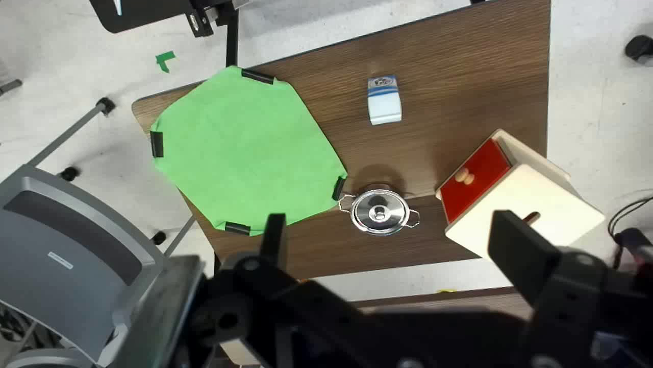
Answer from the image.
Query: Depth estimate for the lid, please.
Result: About 66.2 cm
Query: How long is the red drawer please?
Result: About 11.9 cm
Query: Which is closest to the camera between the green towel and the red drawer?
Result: The red drawer
